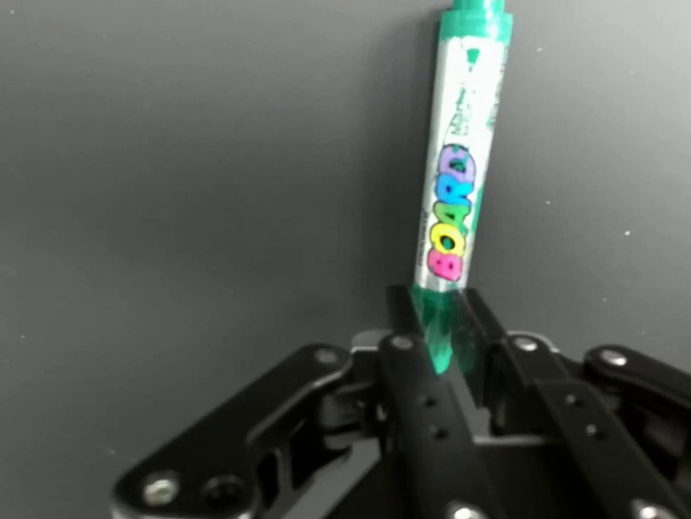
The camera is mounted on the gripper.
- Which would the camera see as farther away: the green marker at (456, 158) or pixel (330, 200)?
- I'd go with pixel (330, 200).
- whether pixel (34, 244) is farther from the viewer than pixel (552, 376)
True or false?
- True.
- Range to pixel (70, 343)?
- That's 8 inches.
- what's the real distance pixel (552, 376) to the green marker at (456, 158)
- That's roughly 3 inches.
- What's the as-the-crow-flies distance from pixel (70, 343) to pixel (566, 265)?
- Somewhere around 7 inches.
